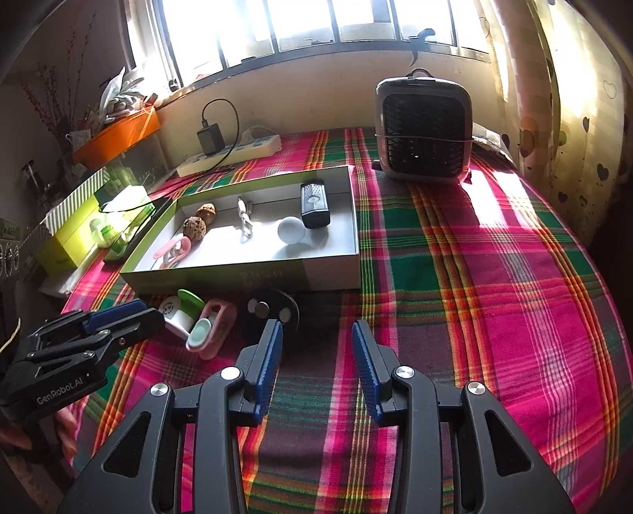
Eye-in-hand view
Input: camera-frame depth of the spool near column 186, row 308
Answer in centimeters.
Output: Roughly 17 cm.
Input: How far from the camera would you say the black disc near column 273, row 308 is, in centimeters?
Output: Looks like 16 cm.
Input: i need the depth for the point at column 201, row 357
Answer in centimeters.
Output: It's about 15 cm away.
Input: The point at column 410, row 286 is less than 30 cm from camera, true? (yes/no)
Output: Yes
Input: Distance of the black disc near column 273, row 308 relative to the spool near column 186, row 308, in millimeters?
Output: Around 74 mm.
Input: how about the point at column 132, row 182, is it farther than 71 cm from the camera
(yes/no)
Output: No
